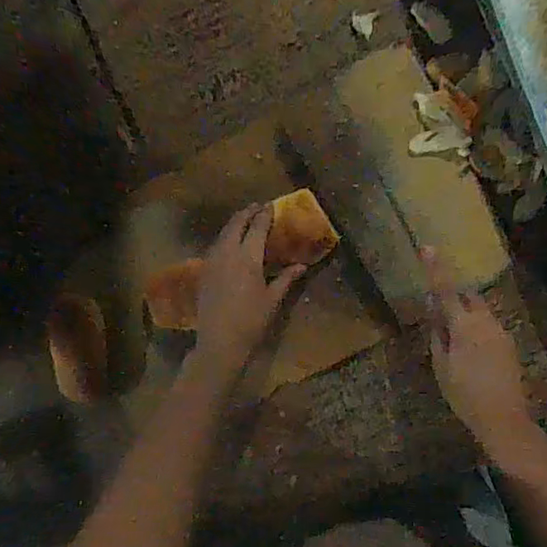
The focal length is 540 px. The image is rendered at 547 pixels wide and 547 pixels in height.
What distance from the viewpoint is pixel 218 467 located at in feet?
1.929

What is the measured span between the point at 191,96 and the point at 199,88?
0.012 m

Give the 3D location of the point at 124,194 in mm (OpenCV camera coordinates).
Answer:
(-161, -84, 604)

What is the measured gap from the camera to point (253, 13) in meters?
0.606

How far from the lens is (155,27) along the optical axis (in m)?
0.604

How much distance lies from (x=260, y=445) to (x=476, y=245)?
1.054ft

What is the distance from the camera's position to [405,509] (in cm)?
55.0

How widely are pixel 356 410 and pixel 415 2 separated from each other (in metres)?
0.431

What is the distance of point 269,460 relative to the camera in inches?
23.19

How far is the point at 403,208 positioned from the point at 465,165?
76 millimetres

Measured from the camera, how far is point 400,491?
55.5cm

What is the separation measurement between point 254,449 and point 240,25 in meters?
0.462

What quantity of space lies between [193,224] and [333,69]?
0.224 meters

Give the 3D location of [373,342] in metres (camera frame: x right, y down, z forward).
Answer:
(0.109, 0.076, 0.579)

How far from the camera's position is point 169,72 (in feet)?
1.984

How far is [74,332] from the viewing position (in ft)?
1.955

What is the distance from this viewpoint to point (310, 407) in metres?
0.592

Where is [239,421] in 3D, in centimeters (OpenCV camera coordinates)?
(-3.8, 16.7, 59.5)
